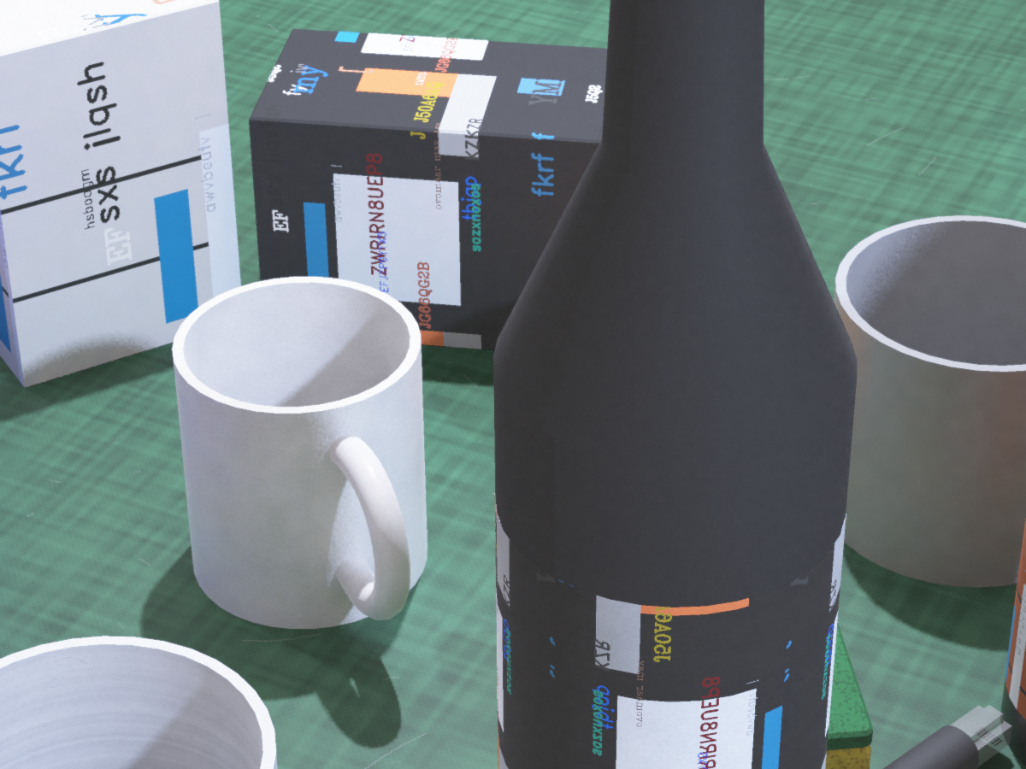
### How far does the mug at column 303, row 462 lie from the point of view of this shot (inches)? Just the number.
28.8

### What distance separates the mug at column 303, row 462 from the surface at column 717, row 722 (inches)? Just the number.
8.2

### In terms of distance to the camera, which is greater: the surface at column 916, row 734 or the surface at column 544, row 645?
surface at column 916, row 734

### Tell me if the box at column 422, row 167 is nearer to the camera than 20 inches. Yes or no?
no

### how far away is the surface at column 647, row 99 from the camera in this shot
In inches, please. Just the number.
19.6

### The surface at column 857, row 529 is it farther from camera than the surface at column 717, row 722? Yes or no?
yes

